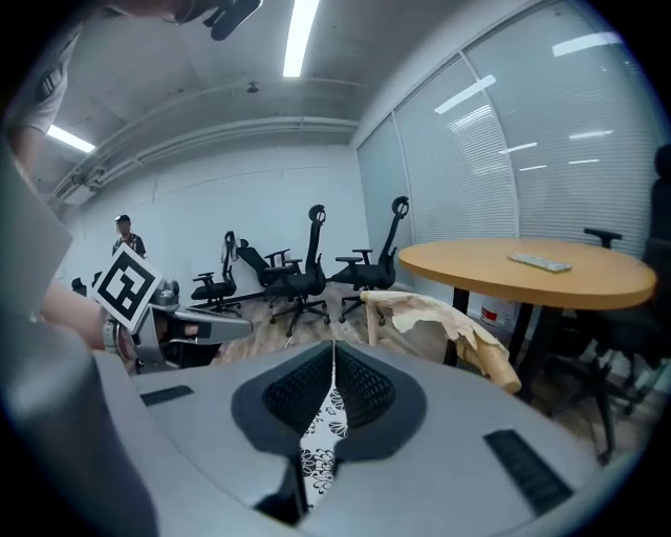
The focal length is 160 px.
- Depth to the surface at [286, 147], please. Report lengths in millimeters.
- 2140 millimeters from the camera.
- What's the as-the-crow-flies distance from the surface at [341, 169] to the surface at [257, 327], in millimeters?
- Roughly 2649 millimeters.
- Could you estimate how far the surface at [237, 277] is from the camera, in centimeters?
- 224.9 centimeters or so.
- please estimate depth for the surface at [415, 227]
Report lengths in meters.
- I'd say 1.659 meters.
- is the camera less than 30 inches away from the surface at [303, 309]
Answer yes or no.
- no
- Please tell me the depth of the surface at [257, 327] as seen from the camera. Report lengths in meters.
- I'd say 1.511 meters.
